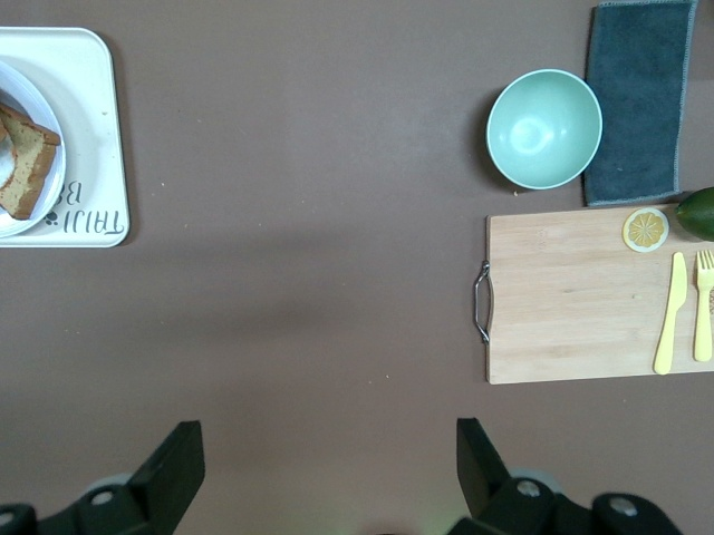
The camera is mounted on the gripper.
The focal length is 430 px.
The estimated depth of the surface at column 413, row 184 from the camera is 56cm.
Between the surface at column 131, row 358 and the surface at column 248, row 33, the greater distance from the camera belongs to the surface at column 131, row 358.
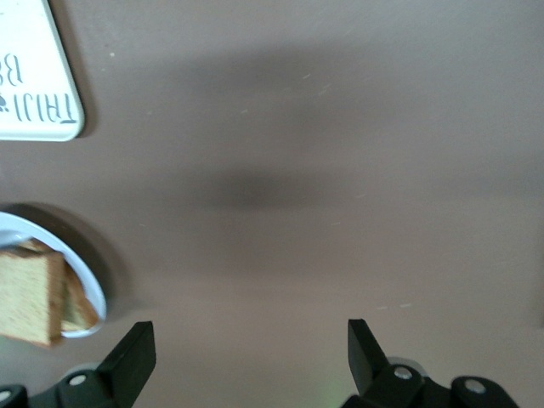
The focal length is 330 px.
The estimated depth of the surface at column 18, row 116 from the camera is 36cm.
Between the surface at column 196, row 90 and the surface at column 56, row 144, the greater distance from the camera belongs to the surface at column 56, row 144.
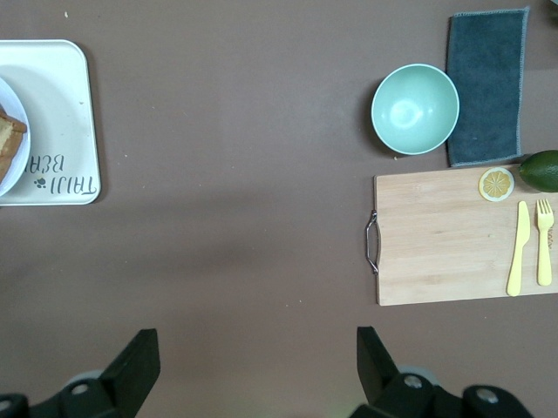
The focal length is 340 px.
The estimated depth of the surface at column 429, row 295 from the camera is 60cm.
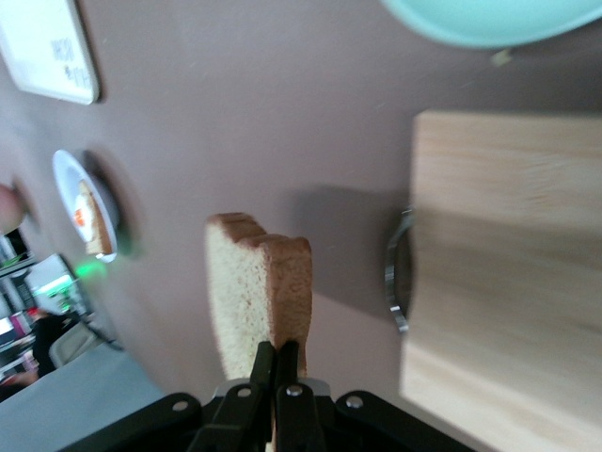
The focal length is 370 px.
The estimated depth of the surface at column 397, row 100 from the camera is 23cm.
